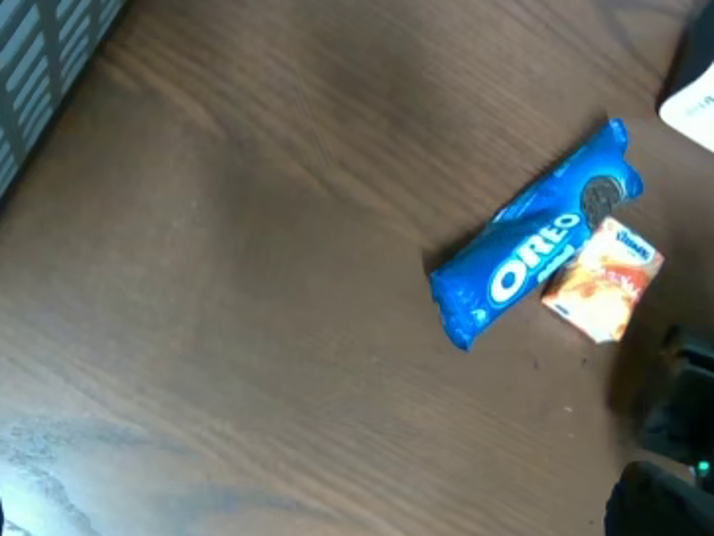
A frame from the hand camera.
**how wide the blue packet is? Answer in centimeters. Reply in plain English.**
5.6 centimeters wide.

